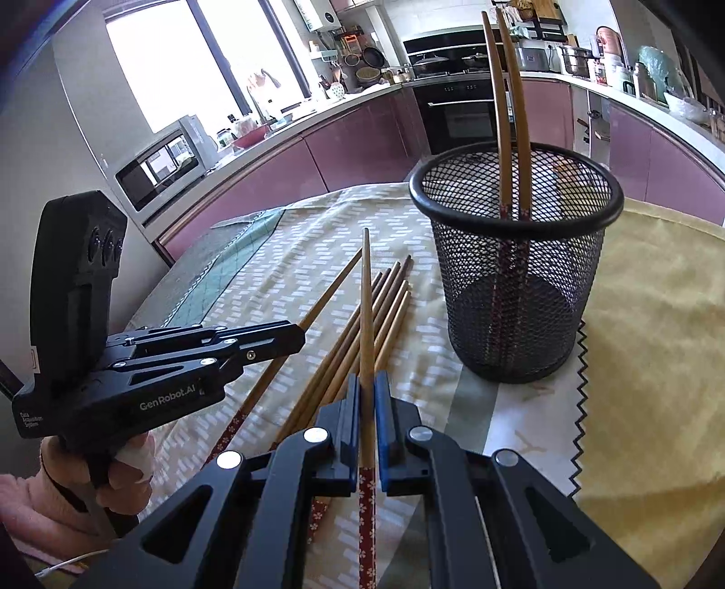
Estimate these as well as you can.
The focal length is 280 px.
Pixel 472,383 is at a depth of 14 centimetres.
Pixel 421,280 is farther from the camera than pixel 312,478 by 14 centimetres.
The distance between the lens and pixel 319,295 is 23 centimetres.
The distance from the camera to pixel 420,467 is 7 centimetres.
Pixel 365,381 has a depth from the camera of 12 centimetres.
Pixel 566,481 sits 9 centimetres from the camera.
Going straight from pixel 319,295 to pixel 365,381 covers 13 centimetres.
